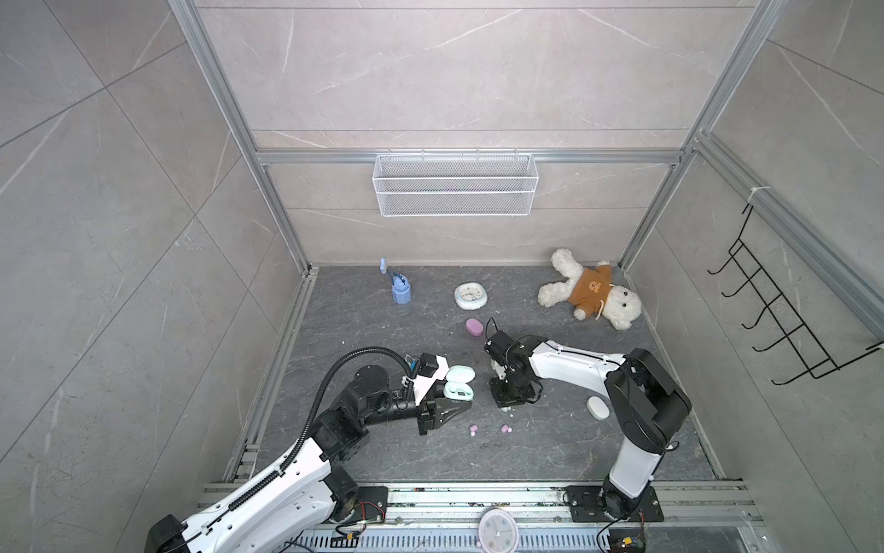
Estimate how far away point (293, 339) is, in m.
1.046
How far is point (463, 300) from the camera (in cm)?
108.6
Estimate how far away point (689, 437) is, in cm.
85.8
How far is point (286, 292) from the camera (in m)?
1.187
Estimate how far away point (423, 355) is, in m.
0.580
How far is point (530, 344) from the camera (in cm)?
69.4
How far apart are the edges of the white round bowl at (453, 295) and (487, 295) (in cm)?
11.1
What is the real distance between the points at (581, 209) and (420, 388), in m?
0.807
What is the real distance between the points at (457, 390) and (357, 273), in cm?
72.6
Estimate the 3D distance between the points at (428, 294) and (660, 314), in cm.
77.1
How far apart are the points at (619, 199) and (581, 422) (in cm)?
69.2
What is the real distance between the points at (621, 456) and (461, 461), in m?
0.369
